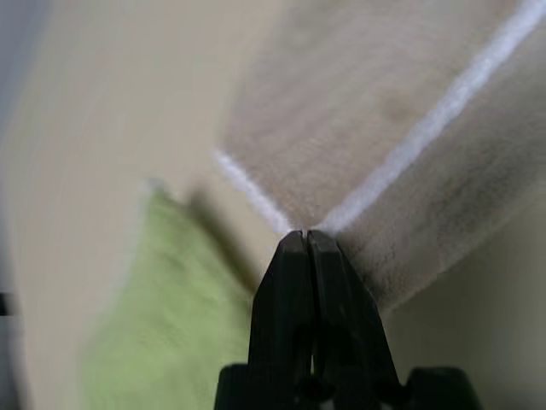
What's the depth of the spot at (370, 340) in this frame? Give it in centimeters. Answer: 7.0 cm
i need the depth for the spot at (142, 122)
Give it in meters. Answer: 0.317 m
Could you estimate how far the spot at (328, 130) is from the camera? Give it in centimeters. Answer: 17.9 cm
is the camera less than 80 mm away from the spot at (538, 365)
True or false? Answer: false
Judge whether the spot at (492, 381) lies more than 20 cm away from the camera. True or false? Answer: false
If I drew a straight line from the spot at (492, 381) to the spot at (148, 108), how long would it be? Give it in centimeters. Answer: 31.9 cm
